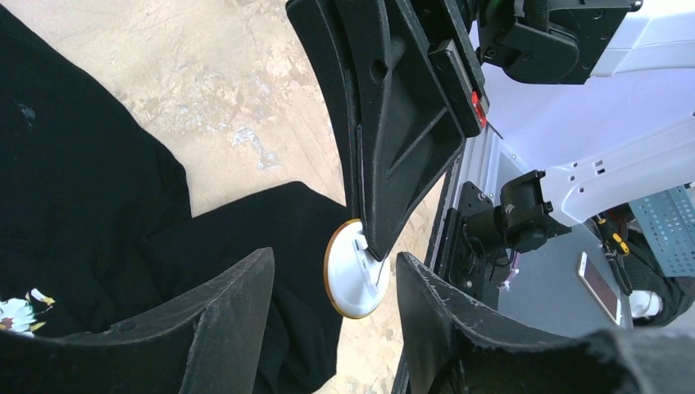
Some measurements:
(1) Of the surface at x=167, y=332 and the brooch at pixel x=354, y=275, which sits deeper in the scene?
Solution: The brooch at pixel x=354, y=275.
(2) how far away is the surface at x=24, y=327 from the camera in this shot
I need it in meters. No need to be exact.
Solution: 0.23 m.
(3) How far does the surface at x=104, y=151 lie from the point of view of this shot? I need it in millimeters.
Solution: 298 mm.
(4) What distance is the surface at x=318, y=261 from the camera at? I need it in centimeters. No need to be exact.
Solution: 38 cm.
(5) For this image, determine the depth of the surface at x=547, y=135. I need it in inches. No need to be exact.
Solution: 28 in.
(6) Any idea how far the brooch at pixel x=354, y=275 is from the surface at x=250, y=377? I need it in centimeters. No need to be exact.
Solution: 6 cm.
